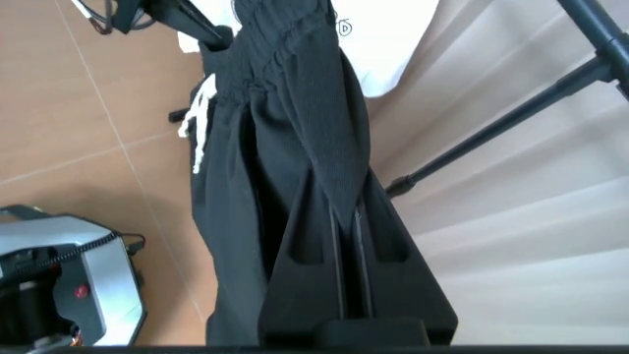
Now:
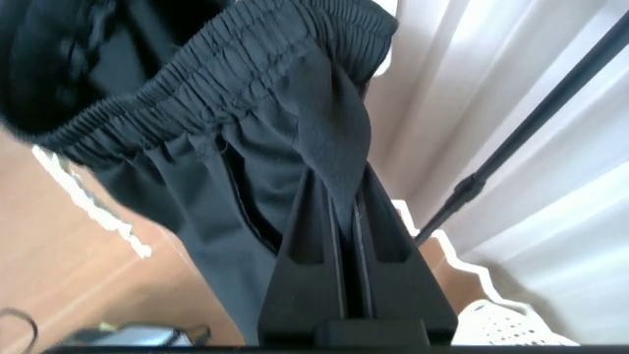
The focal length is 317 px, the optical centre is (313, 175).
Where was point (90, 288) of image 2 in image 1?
[31, 171]
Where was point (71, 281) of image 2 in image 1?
[10, 158]
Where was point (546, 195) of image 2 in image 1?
[467, 212]
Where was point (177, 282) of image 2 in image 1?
[122, 191]
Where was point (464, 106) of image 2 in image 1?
[430, 117]
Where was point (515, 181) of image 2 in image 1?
[448, 194]
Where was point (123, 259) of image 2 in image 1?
[72, 153]
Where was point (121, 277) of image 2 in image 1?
[66, 170]
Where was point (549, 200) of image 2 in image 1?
[468, 217]
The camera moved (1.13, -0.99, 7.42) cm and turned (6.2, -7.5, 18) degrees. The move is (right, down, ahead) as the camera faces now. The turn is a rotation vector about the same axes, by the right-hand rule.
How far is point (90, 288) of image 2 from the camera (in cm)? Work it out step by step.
Same point in image 1: (31, 171)
Lens distortion: too large to triangulate
Depth by eye: about 106.9 cm
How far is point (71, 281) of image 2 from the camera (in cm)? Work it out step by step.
Same point in image 1: (10, 158)
Lens distortion: too large to triangulate
Depth by eye: about 107.4 cm
